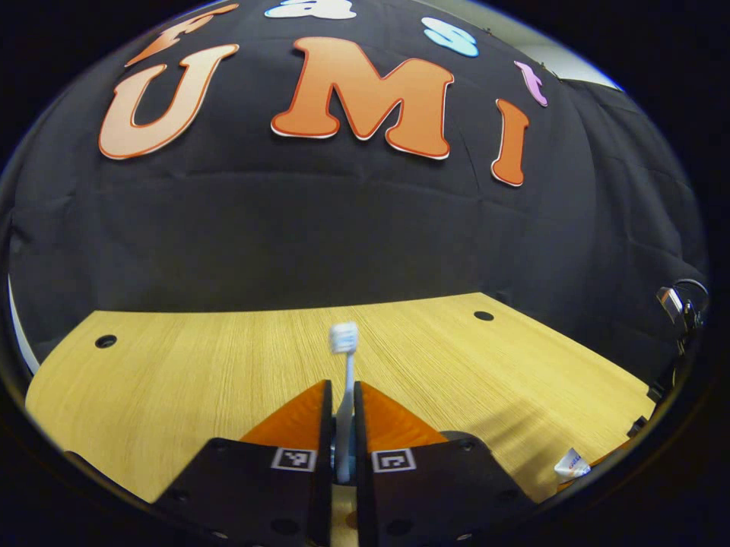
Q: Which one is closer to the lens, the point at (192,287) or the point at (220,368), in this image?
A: the point at (220,368)
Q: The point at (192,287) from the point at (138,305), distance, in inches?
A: ~6.6 inches
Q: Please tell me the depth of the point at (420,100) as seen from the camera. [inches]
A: ~15.6 inches
